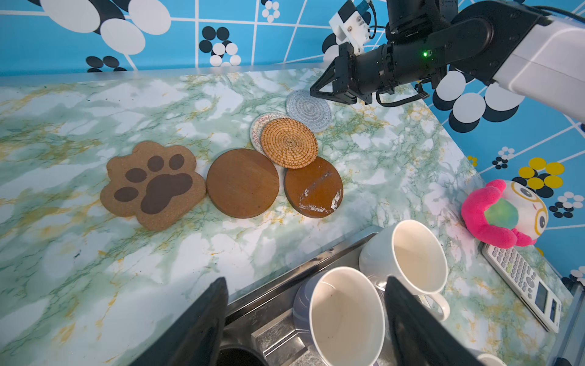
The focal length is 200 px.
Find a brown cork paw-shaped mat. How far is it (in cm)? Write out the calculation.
Pixel: (154, 185)
Edge pixels: (132, 150), (172, 224)
Apparent size = sqrt((172 - 132)**2 + (224 - 150)**2) = 84 px
True size ~ 11.9 cm
Distance = focal length * true size / apparent size = 200 * 11.9 / 84 = 28.3 cm
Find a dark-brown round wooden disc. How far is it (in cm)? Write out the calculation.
Pixel: (243, 183)
Edge pixels: (210, 167), (274, 199)
Apparent size = sqrt((274 - 210)**2 + (199 - 167)**2) = 72 px
True size ~ 11.0 cm
Distance = focal length * true size / apparent size = 200 * 11.0 / 72 = 30.6 cm
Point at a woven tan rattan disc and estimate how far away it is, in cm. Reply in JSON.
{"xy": [290, 142], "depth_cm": 38.1}
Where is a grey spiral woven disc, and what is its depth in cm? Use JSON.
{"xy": [309, 109], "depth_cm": 44.7}
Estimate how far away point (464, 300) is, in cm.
36.3
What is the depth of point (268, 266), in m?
0.288
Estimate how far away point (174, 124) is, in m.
0.337
